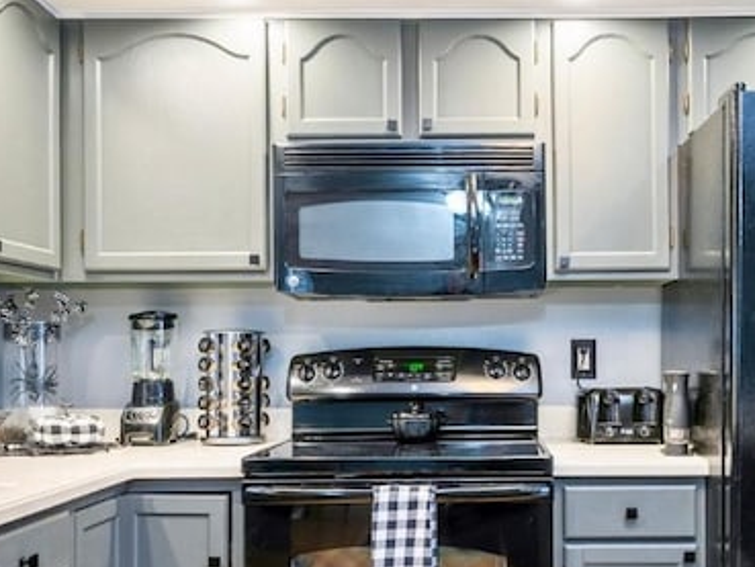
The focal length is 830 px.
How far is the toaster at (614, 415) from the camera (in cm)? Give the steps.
Edge pixels: (576, 415), (662, 415)
Physical size ≈ 26.3 cm
Apparent size = 662 - 576 = 86 px
Depth = focal length · physical size / apparent size = 830 · 26.3 / 86 = 253.8 cm
